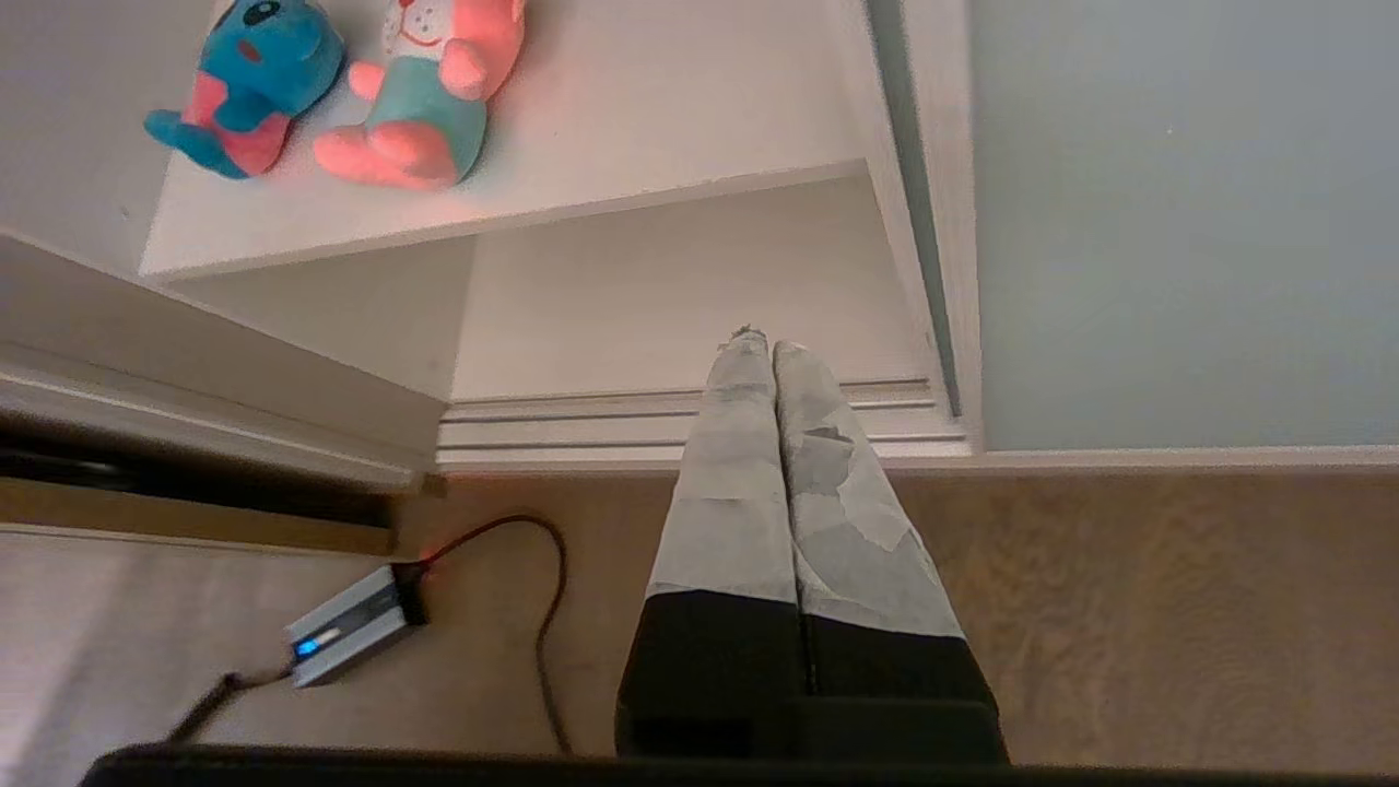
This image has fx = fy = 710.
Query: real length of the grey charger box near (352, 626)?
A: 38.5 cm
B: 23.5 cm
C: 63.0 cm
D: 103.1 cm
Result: B
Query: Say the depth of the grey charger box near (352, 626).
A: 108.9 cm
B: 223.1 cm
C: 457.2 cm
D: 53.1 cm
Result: A
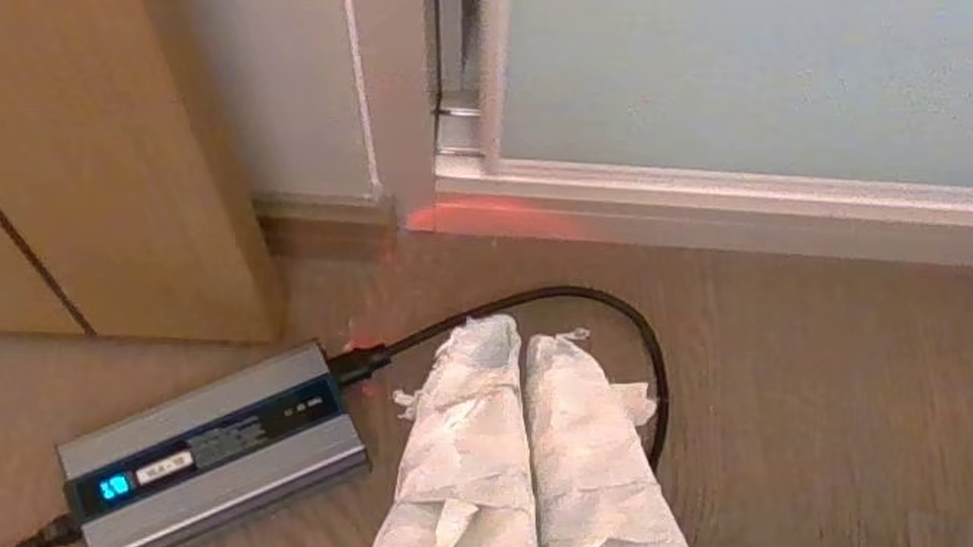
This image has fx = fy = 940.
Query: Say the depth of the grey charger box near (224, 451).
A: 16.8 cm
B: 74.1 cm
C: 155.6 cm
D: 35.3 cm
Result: B
